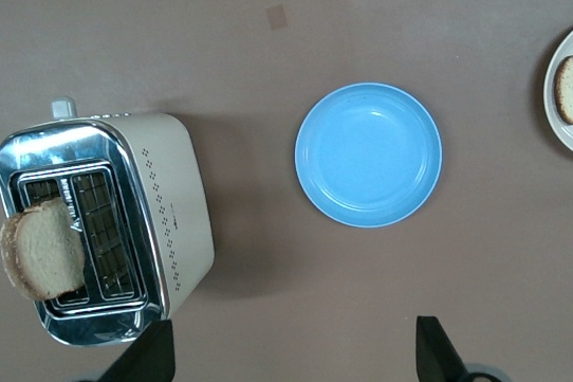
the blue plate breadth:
19.9 centimeters
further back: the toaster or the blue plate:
The blue plate
